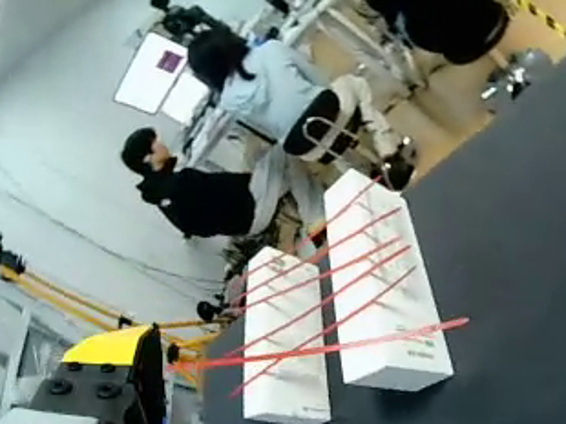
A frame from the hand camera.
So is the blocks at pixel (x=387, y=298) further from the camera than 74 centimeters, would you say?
No

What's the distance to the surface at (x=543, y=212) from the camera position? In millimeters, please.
351 millimeters

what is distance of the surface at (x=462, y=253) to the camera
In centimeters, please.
43 centimeters

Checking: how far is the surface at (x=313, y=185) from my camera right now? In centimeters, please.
228 centimeters

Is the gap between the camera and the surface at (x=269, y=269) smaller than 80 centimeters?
Yes

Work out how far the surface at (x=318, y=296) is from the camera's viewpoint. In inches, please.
26 inches

